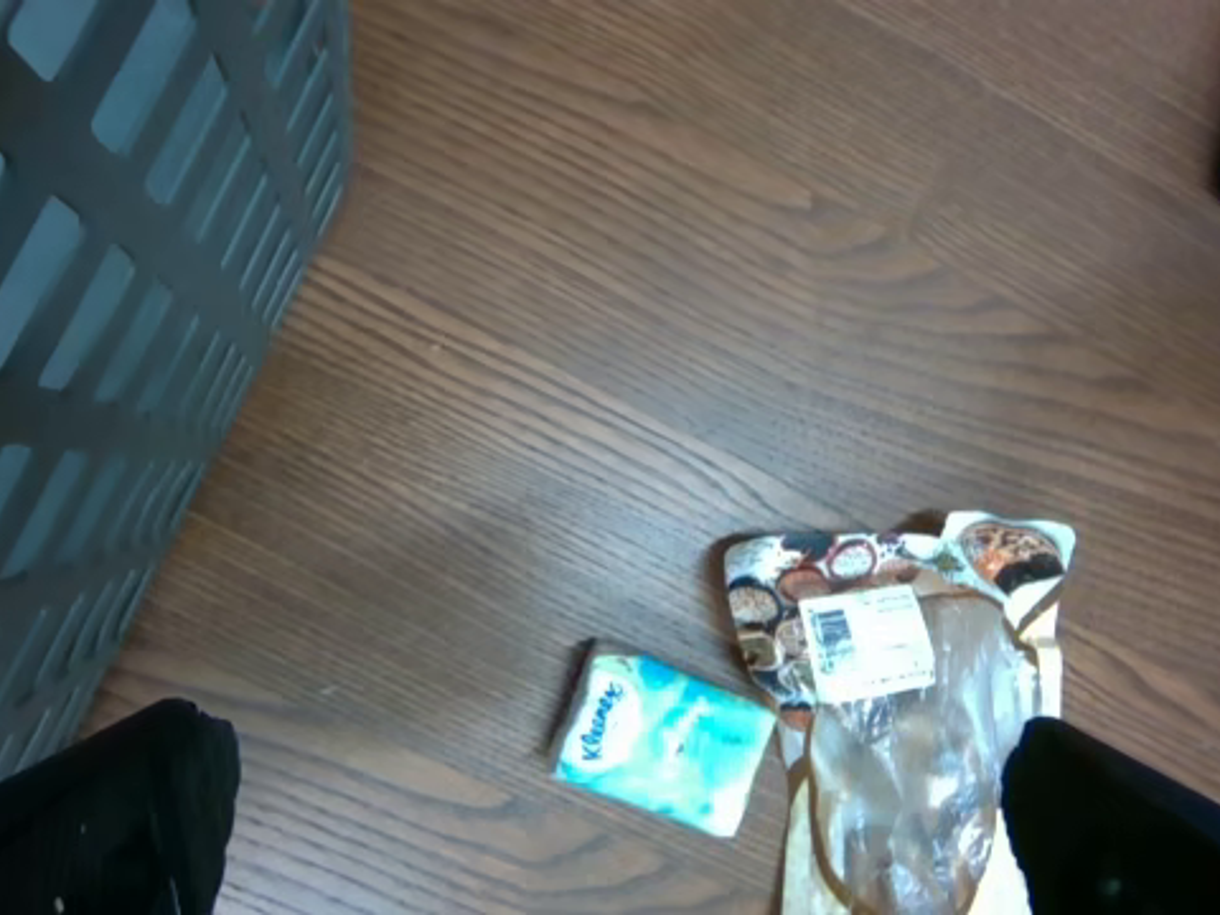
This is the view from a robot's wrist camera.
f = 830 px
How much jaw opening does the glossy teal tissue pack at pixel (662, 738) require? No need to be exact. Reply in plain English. Close to 5 centimetres.
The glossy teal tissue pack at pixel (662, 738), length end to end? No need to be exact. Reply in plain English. 7 centimetres or so.
